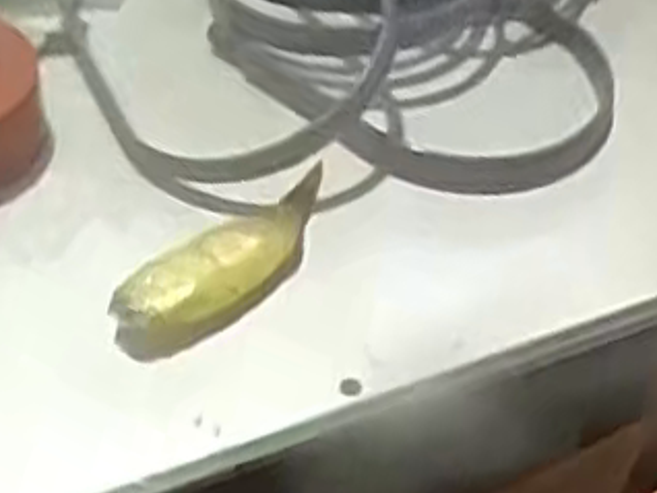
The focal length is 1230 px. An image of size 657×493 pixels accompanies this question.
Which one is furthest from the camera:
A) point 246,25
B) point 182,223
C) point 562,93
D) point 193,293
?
point 562,93

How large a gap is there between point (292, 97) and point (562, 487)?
330 millimetres

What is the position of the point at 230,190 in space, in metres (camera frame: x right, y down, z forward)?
(-0.051, -0.029, 0.634)

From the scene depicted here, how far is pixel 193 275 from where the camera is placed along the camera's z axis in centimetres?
55.1

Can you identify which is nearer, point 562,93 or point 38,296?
point 38,296

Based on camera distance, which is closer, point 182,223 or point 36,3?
point 182,223

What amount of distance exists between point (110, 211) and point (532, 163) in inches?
8.55

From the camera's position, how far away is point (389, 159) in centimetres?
64.6

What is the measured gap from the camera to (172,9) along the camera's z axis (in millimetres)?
716

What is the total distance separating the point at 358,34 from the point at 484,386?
0.692ft

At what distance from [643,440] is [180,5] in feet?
1.328

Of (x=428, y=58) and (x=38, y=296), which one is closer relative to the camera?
(x=38, y=296)

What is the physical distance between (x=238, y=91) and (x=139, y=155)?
0.098 metres

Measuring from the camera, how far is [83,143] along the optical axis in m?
0.636

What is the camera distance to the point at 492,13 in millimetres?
739

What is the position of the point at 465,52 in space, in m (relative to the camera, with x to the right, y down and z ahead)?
(0.082, -0.116, 0.732)

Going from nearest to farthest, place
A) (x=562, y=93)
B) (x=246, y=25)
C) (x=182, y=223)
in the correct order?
(x=182, y=223) < (x=246, y=25) < (x=562, y=93)

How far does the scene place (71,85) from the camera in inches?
26.80

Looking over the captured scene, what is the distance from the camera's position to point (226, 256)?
1.855ft

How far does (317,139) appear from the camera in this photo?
644 millimetres

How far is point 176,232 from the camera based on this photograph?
0.608 meters

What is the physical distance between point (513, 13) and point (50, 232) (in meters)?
0.319

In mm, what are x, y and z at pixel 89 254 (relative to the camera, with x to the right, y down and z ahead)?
(-115, 4, 595)
